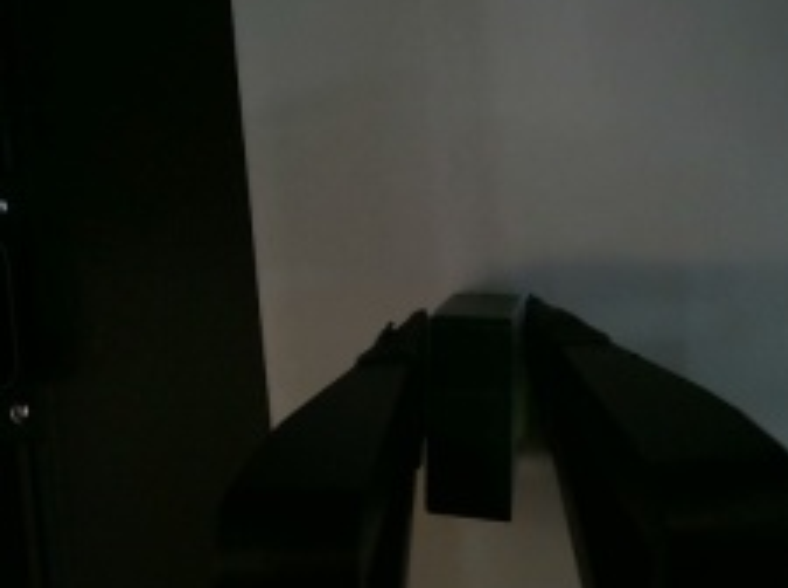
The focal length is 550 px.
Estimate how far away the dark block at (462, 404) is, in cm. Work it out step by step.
True size ≈ 1.9 cm
Endpoints: (430, 402), (514, 408)
Size in pixels = √((514 - 430)² + (408 - 402)²) = 84 px
Distance = focal length · true size / size in pixels = 550 · 1.9 / 84 = 12.4 cm
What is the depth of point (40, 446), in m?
0.203
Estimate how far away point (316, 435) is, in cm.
8.7
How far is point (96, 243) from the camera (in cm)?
19.2
